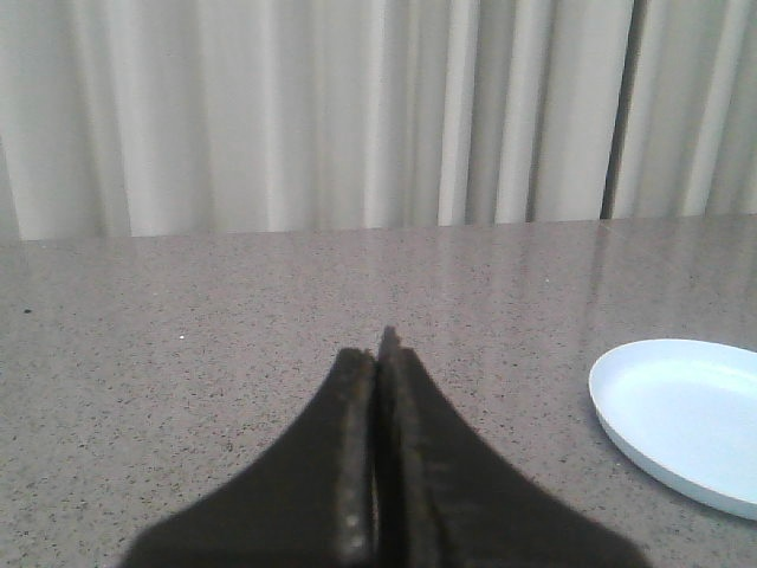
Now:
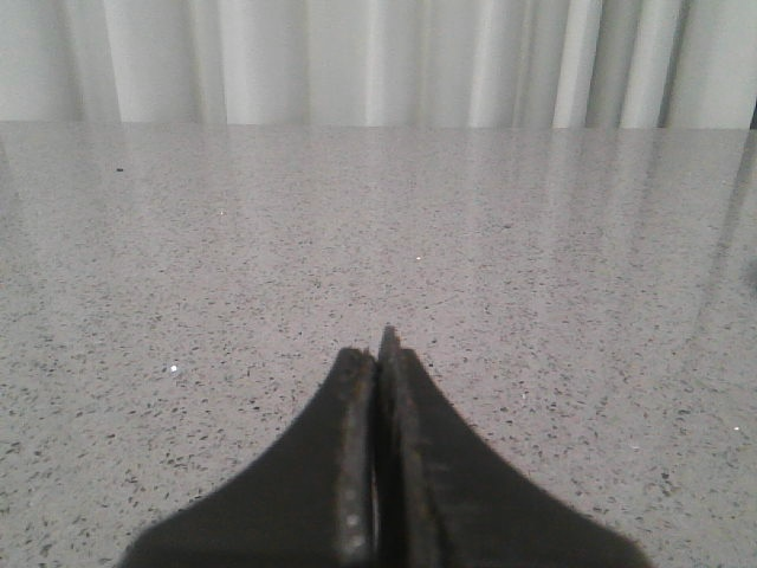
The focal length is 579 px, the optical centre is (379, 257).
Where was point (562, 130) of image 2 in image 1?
[445, 230]
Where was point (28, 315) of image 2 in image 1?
out of view
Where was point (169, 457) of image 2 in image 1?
out of view
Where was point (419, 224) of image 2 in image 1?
[320, 361]
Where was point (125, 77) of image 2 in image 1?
[26, 199]
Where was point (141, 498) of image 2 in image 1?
out of view
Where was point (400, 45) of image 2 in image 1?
[297, 160]
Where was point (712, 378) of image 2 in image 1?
hidden
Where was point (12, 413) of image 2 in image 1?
out of view
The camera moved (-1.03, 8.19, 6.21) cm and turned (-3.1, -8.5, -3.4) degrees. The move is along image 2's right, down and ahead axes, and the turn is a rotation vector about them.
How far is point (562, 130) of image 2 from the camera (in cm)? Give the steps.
In image 1: (445, 230)
Lens distortion: small
Without the rotation = (445, 230) rotated by (3.1, 8.5, 3.4) degrees = (537, 204)
Disparity in y = 204 − 130 = 74 px
Pixels from centre = 204 − 257 = -53 px
Depth = (focal length × move down − pixels from centre × move ahead) ÷ disparity = (579 × 8.19 − (-53) × 6.21) ÷ 74 = (4742.01 − (-329.13)) ÷ 74 = 5071.14 ÷ 74 = 68.5 cm
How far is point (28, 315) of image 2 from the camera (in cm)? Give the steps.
In image 1: out of view, so can't triangulate
Depth by eye ≈ 29.7 cm
